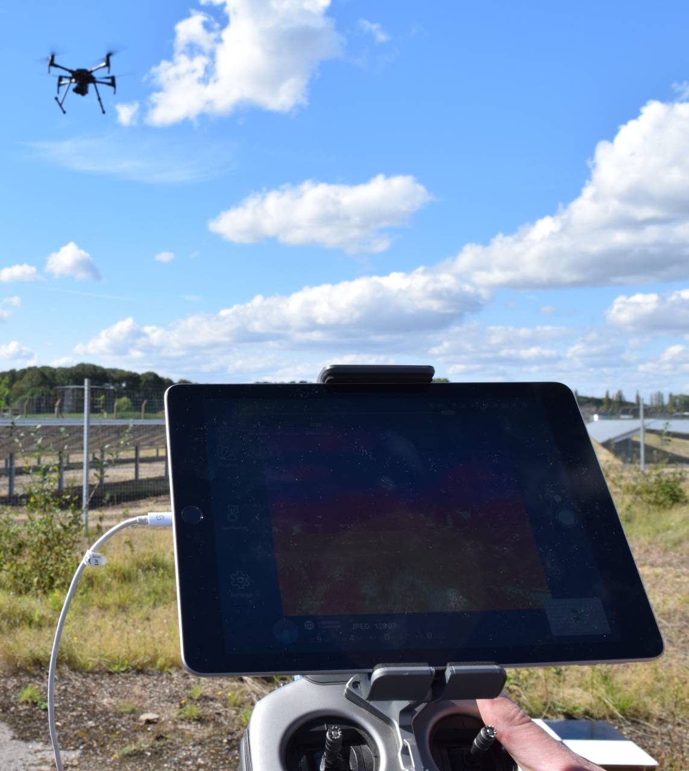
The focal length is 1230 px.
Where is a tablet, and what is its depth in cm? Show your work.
Pixel: (397, 530)
Edge pixels: (173, 511), (629, 553)
Size in pixels = sqrt((629 - 173)^2 + (553 - 511)^2) = 458 px
Actual size ≈ 24.0 cm
Depth = focal length * actual size / size in pixels = 1230 * 24.0 / 458 = 64.5 cm
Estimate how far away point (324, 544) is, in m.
0.639
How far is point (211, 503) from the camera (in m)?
0.637
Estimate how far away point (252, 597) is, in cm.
63.1
